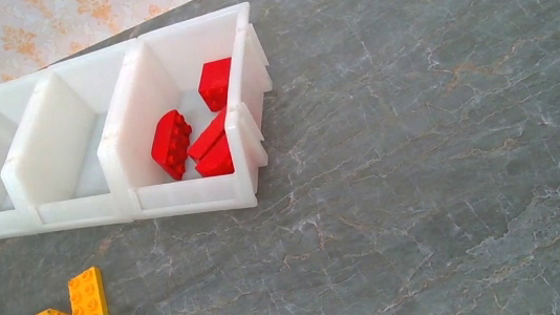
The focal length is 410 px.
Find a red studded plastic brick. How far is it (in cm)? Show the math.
Pixel: (171, 135)
Opposite edges: (166, 172), (176, 110)
Size in pixels = √((176 - 166)² + (172 - 110)²) = 63 px
True size ≈ 6.3 cm
Distance from the camera = focal length × true size / size in pixels = 410 × 6.3 / 63 = 41.0 cm
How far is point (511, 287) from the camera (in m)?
0.257
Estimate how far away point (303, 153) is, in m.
0.365
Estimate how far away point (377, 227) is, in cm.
30.9
